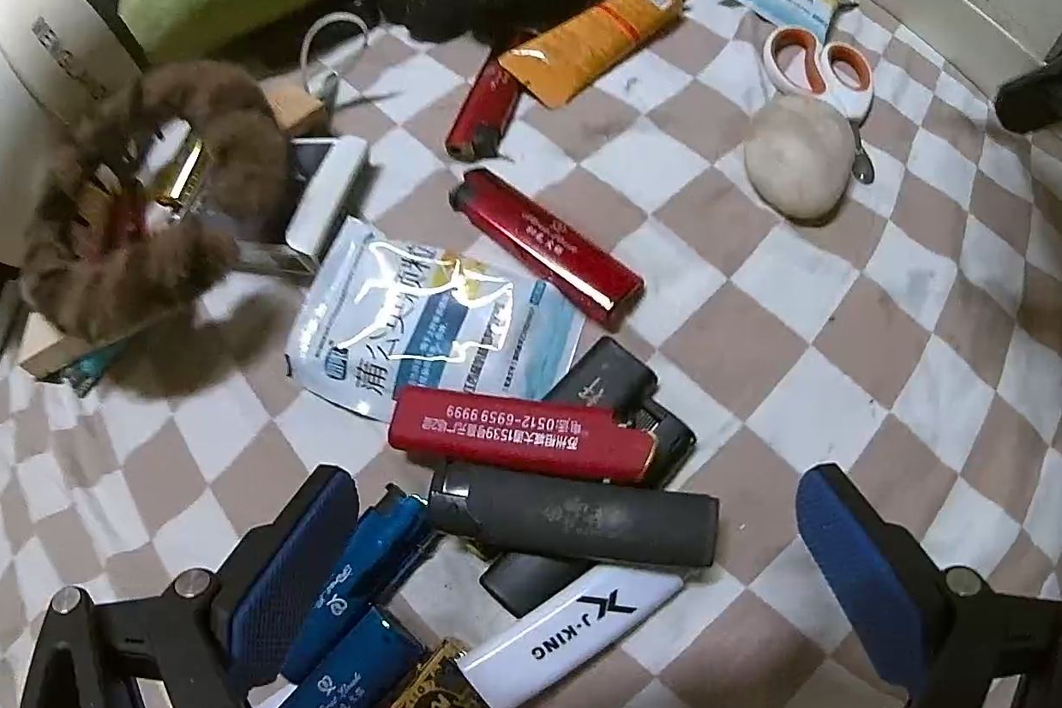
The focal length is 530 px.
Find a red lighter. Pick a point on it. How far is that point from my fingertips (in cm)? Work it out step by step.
Where the fingertips would meet: pixel (572, 457), depth ≈ 13.1 cm
Red lighter: pixel (503, 213), depth ≈ 18.8 cm
Forward = object depth - fingertip depth = 18.8 - 13.1 = 5.7 cm
Right of the fingertips ≈ -2.5 cm
Down from the fingertips ≈ -7.4 cm
Total distance = √(forward² + right² + down²) = √(5.7² + (-2.5)² + (-7.4)²) = 9.7 cm
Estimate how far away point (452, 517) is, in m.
0.137
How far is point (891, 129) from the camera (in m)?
0.217
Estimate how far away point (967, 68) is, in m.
0.242
